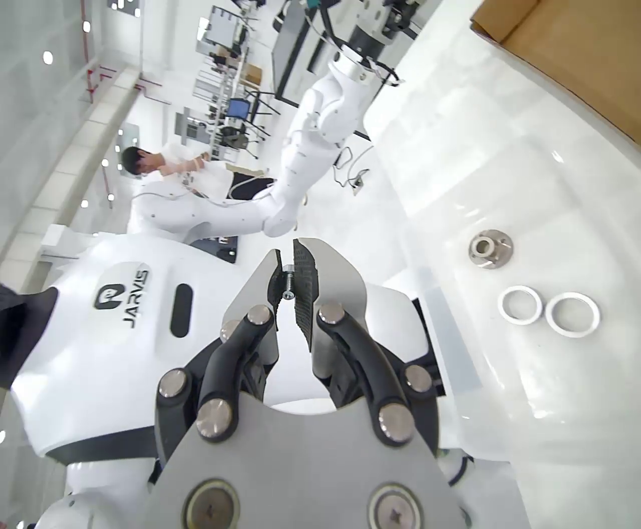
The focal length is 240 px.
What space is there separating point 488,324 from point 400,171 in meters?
0.349

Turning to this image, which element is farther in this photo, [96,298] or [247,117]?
[247,117]

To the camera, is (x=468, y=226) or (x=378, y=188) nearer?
(x=468, y=226)

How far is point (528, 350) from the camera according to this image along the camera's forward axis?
0.277 meters

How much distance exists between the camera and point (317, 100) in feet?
1.316

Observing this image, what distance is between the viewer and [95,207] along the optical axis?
4430mm

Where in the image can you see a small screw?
(287, 285)

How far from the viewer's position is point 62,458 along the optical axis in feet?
0.706

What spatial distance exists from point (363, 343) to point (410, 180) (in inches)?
19.65

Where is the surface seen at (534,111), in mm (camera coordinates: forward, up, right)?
(298, 202, 315)

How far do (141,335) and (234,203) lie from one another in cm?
36.0

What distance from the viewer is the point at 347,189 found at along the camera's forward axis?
189.3 centimetres

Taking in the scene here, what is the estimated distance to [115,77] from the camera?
430.4 centimetres

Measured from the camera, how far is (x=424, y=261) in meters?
0.439

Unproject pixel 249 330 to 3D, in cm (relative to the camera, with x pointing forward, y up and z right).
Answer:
(8.1, -2.4, -1.9)

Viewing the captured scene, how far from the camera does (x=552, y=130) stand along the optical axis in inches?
10.96

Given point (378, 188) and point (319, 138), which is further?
point (378, 188)

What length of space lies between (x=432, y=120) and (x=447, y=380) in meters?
0.456
